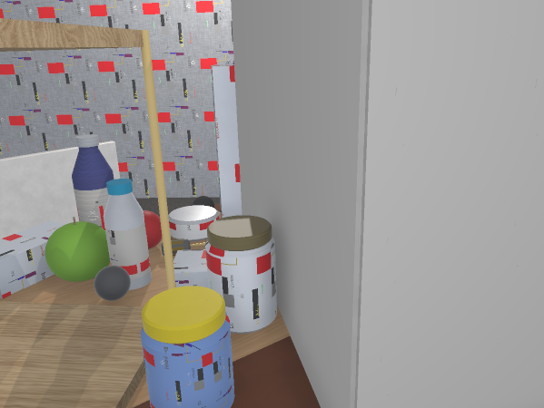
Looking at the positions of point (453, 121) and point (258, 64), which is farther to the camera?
point (258, 64)

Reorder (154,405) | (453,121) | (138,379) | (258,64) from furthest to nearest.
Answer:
(258,64)
(138,379)
(154,405)
(453,121)

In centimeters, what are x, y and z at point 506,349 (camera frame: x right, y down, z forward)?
(16.3, 10.1, 32.3)

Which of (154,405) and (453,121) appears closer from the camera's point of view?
(453,121)

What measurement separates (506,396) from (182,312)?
0.248 meters

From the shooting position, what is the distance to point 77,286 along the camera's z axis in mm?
607

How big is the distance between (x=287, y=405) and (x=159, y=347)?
12.7 centimetres

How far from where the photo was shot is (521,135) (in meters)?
0.272

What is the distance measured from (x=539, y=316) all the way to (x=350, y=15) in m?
0.239

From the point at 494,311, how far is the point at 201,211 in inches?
21.03

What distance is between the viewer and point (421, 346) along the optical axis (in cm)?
30.7

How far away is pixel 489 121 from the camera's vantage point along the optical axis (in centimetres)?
26.5

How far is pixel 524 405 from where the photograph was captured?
1.130 ft

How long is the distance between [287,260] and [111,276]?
0.736ft

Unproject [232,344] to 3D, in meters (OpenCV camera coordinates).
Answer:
(-0.040, 0.146, 0.478)

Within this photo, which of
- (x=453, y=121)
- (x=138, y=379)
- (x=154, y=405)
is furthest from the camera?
(x=138, y=379)

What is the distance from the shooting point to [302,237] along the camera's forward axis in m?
0.398

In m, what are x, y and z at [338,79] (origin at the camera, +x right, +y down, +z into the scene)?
(0.040, -0.075, 0.278)

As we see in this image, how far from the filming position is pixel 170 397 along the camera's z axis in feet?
1.170

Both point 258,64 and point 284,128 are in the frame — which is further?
point 258,64

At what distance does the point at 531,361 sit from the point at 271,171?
0.978 ft

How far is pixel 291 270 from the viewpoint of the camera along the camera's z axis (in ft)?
1.500

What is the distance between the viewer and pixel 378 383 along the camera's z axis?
1.012ft
